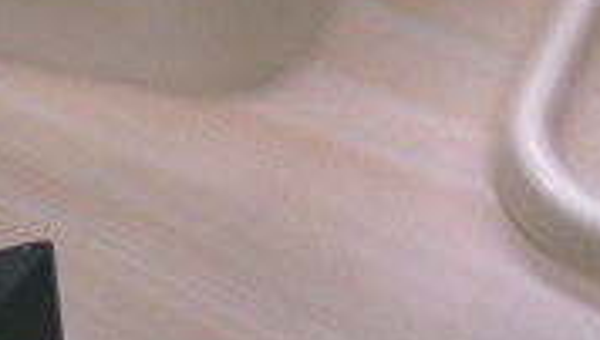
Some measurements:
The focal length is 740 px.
Is point (551, 58) nearer to the camera than point (571, 207), or the other way round?
Answer: point (571, 207)
Need depth of point (119, 126) from the camera. Report lengths in inches. A rough figure will do. Digits only.
Answer: 8
For point (220, 126) and point (38, 270), how much farther from the camera is the first? Report lengths in inches. A rough figure will do. Digits only.
Answer: 4
What's the straight distance from point (409, 38) over to point (220, 126)? Report lengths in inches. A rough figure will do. Digits only.
Answer: 2
